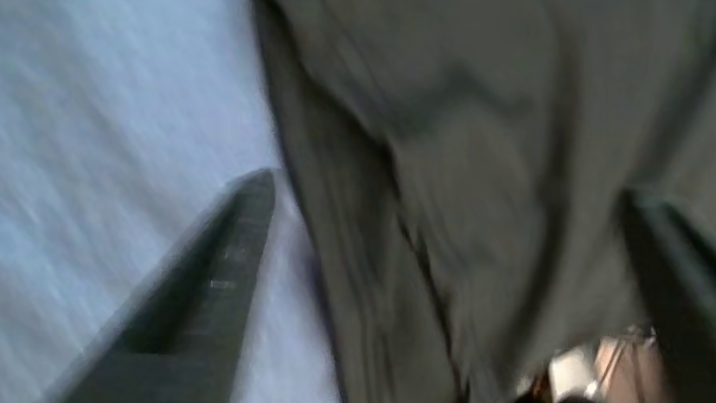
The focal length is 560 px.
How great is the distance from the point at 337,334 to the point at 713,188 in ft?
0.815

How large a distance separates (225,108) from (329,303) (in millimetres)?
80

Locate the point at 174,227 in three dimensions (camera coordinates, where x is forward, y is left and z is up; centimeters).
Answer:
(18.6, 5.9, -0.8)

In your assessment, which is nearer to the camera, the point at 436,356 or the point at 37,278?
the point at 37,278

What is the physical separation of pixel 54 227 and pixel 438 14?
0.479 ft

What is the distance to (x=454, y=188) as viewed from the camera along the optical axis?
21.3 cm

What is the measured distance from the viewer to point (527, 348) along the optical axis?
0.275 metres

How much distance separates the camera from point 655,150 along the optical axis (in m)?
0.282

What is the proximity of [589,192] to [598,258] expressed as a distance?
0.153ft

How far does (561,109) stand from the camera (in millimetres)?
239

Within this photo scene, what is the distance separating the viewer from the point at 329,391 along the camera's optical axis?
0.235 m

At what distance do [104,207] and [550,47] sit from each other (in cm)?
17.8

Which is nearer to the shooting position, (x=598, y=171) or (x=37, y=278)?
(x=37, y=278)

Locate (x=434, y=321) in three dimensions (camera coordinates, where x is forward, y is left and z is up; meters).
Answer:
(0.238, -0.033, -0.051)

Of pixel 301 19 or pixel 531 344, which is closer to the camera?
pixel 301 19

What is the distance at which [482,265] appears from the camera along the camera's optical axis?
23.6 centimetres

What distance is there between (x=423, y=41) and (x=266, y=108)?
0.203ft

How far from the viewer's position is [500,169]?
228mm

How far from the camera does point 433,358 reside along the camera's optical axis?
249 millimetres

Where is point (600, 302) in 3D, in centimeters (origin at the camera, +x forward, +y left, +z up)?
(31.6, -14.0, -5.8)

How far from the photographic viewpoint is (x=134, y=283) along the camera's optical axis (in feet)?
0.619
